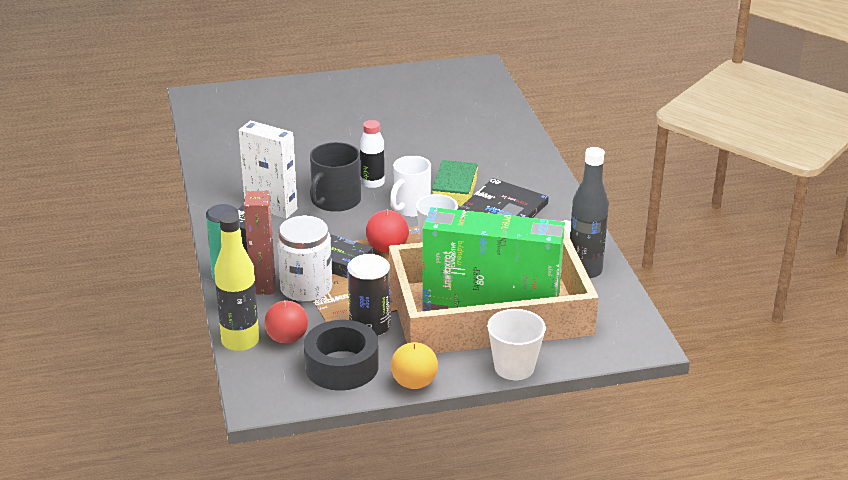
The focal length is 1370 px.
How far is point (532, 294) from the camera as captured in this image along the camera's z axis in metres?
2.174

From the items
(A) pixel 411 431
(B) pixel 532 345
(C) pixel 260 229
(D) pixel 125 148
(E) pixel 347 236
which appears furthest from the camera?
(D) pixel 125 148

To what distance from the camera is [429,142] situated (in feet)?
8.868

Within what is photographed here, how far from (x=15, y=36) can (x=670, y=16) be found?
2337 mm

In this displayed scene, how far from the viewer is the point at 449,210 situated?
2187 millimetres

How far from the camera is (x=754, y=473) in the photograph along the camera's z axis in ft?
9.893

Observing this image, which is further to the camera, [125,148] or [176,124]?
[125,148]

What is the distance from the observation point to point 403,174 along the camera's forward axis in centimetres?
243.7

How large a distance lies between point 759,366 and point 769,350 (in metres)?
0.072

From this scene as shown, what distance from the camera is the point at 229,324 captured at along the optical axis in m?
2.132

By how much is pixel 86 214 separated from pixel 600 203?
2.042 m

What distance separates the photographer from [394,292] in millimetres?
2258

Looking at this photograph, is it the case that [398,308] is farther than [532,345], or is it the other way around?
[398,308]

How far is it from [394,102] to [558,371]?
2.985ft

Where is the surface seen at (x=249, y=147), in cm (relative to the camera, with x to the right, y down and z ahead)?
(-30.9, -16.4, 242.5)

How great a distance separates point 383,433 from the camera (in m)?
3.118

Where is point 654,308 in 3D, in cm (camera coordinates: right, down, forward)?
(37.9, 11.3, 225.5)
